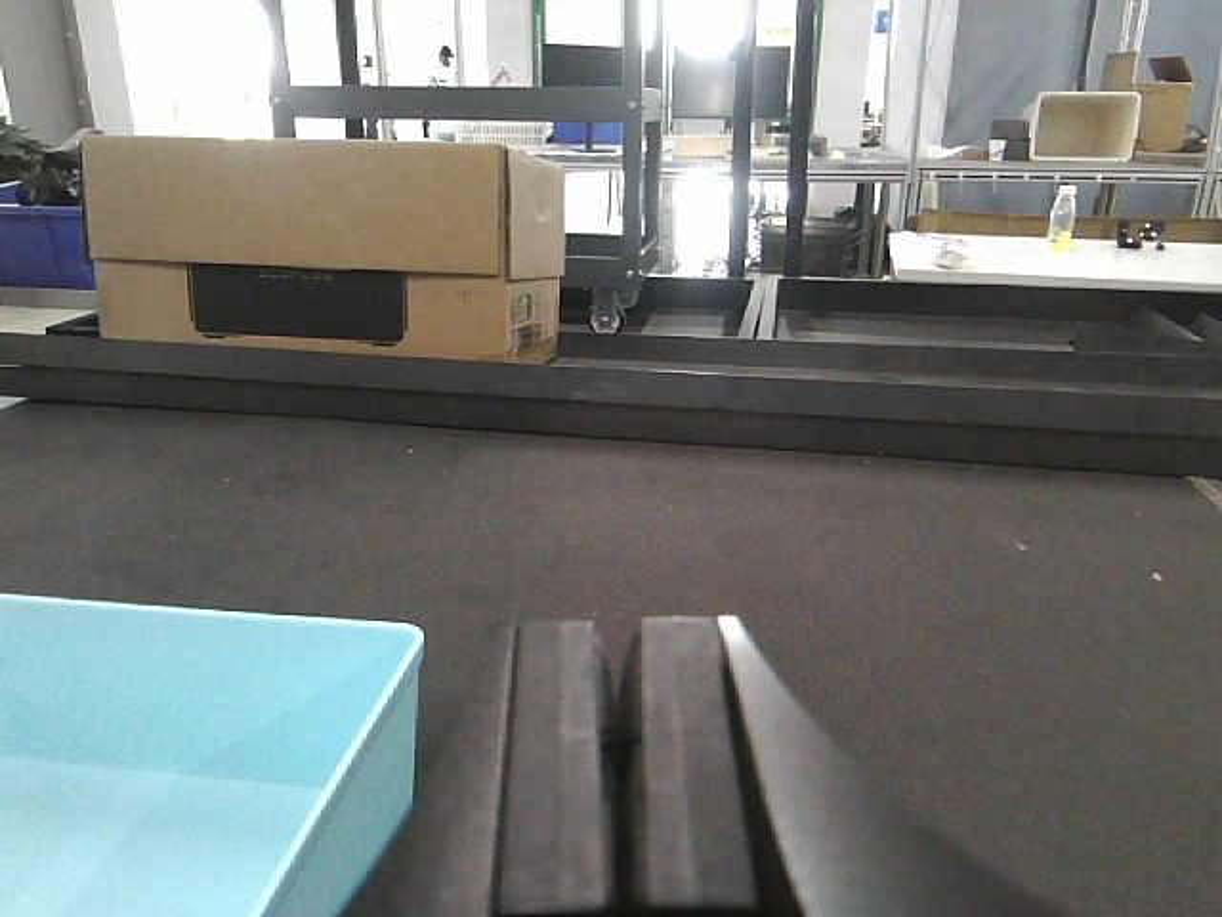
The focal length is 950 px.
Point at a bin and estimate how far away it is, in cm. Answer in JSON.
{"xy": [189, 767], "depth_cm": 50.2}
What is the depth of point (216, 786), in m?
0.497
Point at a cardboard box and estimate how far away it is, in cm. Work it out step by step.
Location: (314, 251)
Endpoints: (89, 239), (564, 256)
Span in pixels = √((564 - 89)² + (256 - 239)²) = 475 px
Actual span ≈ 54.2 cm
Distance = focal length · actual span / span in pixels = 950 · 54.2 / 475 = 108.4 cm
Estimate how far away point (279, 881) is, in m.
0.305
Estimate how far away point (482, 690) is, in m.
0.098
